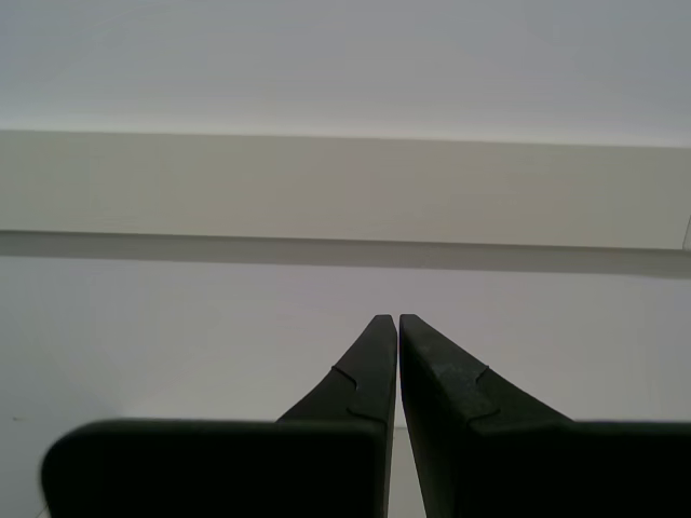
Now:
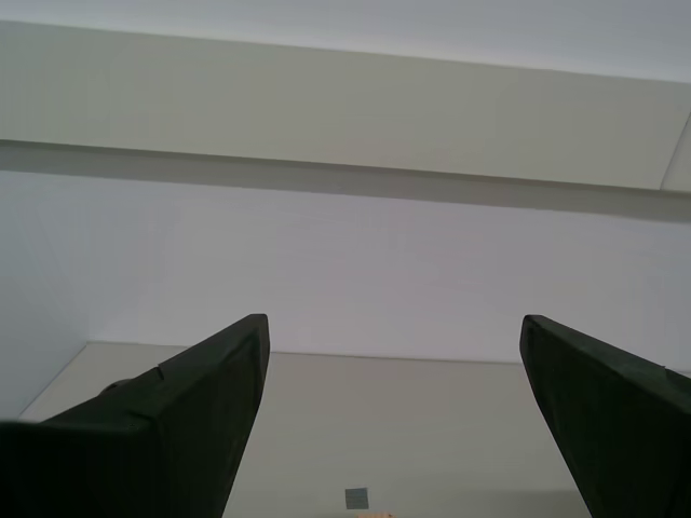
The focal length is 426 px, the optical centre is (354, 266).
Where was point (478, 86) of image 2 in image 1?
[488, 163]
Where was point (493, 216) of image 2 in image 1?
[514, 282]
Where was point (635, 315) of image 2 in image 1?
[674, 378]
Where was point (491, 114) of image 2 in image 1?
[503, 188]
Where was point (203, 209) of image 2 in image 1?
[231, 287]
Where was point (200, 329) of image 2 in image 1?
[228, 403]
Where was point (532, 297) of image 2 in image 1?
[567, 363]
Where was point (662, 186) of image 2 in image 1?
[683, 246]
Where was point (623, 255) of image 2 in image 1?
[652, 315]
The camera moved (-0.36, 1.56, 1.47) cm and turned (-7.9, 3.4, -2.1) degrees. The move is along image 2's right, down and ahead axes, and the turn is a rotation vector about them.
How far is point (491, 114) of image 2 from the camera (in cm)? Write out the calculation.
In image 1: (503, 188)
Lens distortion: small
Without the rotation = (503, 188) rotated by (7.9, -3.4, 2.1) degrees = (484, 133)
Shift in y = 133 − 114 = 19 px
Pixels from centre = 133 − 266 = -133 px
Depth = (focal length × move down − pixels from centre × move ahead) / shift = (426 × 1.56 − (-133) × 1.47) / 19 = (664.56 − (-195.51)) / 19 = 860.07 / 19 = 45.3 cm
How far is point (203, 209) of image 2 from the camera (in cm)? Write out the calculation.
In image 1: (231, 287)
Lens distortion: small
Without the rotation = (231, 287) rotated by (7.9, -3.4, 2.1) degrees = (203, 223)
Shift in y = 223 − 209 = 14 px
Pixels from centre = 223 − 266 = -43 px
Depth = (focal length × move down − pixels from centre × move ahead) / shift = (426 × 1.56 − (-43) × 1.47) / 14 = (664.56 − (-63.21)) / 14 = 727.77 / 14 = 52.0 cm
